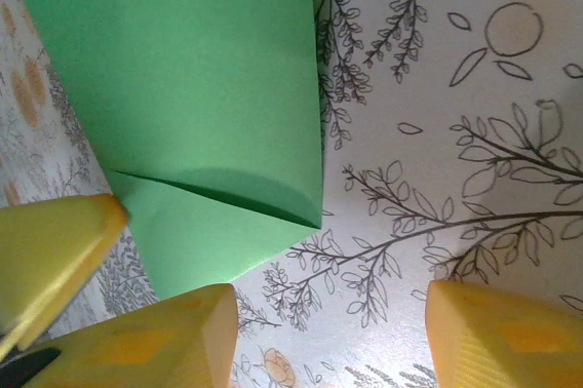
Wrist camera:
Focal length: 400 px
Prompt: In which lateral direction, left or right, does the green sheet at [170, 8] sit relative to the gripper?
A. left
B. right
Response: A

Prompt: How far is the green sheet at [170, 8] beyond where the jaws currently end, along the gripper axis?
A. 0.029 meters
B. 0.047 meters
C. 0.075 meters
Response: B

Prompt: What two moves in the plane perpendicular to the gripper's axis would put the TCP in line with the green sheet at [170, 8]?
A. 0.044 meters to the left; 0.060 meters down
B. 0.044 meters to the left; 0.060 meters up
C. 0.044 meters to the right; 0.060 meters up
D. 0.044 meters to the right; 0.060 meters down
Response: B

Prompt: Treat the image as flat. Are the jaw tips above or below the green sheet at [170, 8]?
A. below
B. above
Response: A

